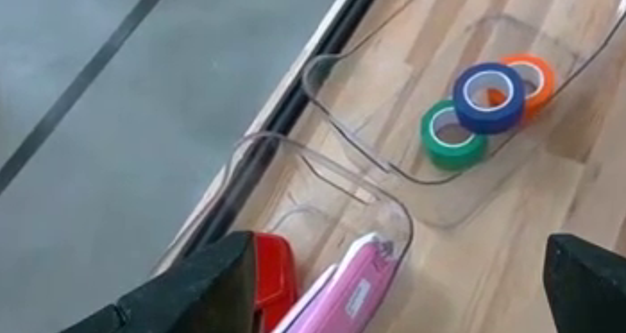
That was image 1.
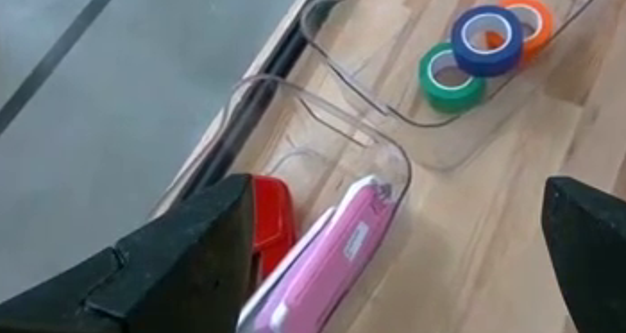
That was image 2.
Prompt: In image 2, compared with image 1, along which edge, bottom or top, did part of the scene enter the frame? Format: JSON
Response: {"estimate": "bottom"}

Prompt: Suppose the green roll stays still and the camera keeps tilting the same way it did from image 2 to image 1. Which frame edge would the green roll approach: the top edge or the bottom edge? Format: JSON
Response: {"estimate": "the bottom edge"}

